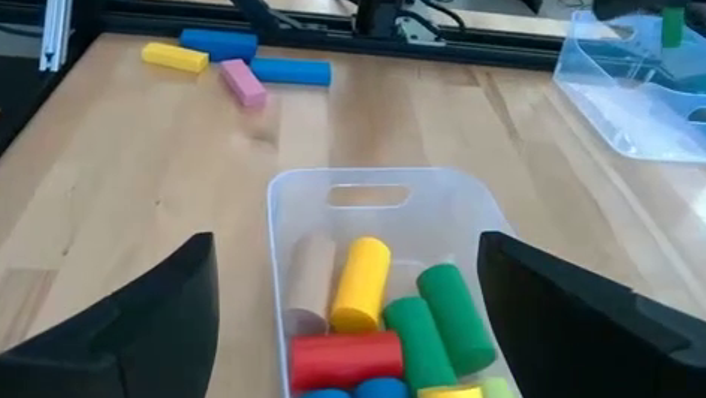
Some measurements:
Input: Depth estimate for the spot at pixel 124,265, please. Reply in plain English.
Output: The range from the camera to the spot at pixel 124,265 is 320mm.
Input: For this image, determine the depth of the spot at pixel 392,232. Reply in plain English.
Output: From the viewpoint of this photo, the spot at pixel 392,232 is 349mm away.
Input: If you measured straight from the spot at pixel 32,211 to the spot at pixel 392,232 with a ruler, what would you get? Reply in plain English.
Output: As the crow flies, the spot at pixel 32,211 to the spot at pixel 392,232 is 268mm.
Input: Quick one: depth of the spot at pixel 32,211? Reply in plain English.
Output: The depth of the spot at pixel 32,211 is 340mm.
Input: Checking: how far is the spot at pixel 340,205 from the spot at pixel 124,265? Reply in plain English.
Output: The distance of the spot at pixel 340,205 from the spot at pixel 124,265 is about 154mm.
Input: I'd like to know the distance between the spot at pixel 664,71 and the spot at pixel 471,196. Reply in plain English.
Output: The distance separating the spot at pixel 664,71 and the spot at pixel 471,196 is roughly 464mm.
